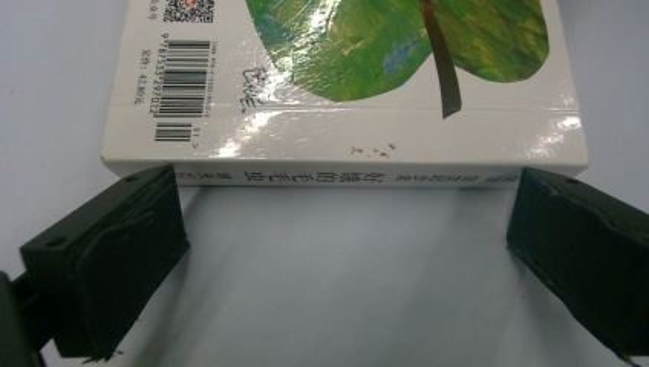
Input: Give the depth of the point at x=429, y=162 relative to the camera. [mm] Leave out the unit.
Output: 86
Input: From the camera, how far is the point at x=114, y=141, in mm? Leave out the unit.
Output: 81
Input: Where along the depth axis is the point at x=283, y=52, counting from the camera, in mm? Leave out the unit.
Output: 85
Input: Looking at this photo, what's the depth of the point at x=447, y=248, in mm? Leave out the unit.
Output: 93
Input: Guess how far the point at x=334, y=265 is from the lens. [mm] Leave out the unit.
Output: 90
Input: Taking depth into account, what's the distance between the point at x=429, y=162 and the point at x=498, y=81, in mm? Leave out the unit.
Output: 28
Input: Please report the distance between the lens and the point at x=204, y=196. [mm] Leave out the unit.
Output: 98
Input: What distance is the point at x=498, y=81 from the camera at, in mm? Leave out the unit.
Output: 86
